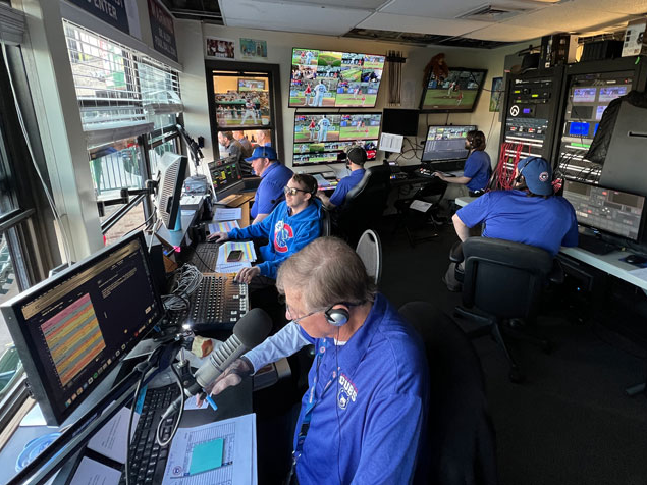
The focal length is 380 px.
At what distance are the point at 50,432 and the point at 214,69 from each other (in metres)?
3.65

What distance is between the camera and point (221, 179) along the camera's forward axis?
3585 mm

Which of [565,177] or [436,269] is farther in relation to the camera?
[436,269]

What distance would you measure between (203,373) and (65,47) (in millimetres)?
1184

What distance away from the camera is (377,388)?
0.87 metres

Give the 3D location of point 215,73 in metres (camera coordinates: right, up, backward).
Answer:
(-1.08, 1.71, -3.98)

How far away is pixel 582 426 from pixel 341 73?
12.9 ft

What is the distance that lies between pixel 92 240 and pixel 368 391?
3.79 ft

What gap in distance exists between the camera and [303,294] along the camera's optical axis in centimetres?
96

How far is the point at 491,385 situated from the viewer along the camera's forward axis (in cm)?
222

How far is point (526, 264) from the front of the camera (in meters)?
2.00

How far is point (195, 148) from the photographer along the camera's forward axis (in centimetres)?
348

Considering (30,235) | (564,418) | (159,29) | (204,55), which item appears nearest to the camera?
(30,235)

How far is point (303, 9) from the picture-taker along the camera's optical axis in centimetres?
296

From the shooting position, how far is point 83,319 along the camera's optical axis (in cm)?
96

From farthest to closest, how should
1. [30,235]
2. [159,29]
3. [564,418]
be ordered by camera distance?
[159,29] → [564,418] → [30,235]

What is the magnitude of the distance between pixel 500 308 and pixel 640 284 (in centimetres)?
73

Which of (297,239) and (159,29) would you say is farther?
(159,29)

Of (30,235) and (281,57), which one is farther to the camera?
(281,57)

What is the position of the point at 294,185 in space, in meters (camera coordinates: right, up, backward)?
(-0.16, 0.34, -2.29)

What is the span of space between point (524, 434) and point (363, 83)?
391 cm

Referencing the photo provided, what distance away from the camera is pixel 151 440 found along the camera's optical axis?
40.2 inches

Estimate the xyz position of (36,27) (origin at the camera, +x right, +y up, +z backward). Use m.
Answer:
(-0.85, 0.64, -1.20)
